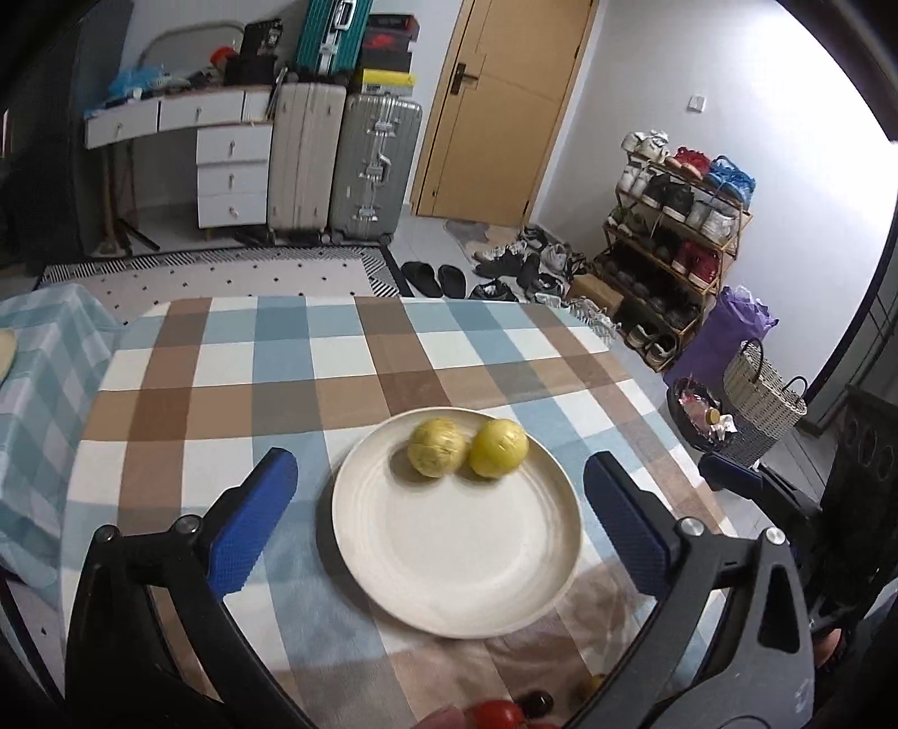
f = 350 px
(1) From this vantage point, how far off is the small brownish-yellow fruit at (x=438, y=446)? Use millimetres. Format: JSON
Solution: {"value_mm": 248}
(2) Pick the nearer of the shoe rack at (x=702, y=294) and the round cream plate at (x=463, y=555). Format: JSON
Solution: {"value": "round cream plate"}
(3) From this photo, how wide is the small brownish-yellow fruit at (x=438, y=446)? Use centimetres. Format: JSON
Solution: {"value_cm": 4.6}
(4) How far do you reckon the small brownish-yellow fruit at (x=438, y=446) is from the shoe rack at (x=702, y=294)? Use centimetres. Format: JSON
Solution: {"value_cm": 147.9}
